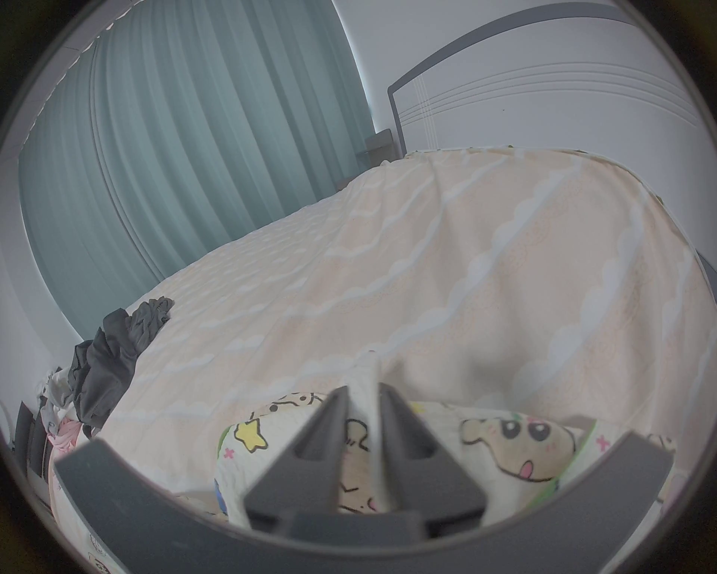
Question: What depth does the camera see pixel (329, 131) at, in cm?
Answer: 101.5 centimetres

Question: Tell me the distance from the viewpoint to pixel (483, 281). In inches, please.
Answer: 4.8 inches

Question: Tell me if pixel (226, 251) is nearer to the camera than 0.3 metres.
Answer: No

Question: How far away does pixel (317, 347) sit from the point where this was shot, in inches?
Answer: 6.4 inches

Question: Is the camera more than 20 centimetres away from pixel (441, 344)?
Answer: No

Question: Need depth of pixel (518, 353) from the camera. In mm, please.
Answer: 87 millimetres

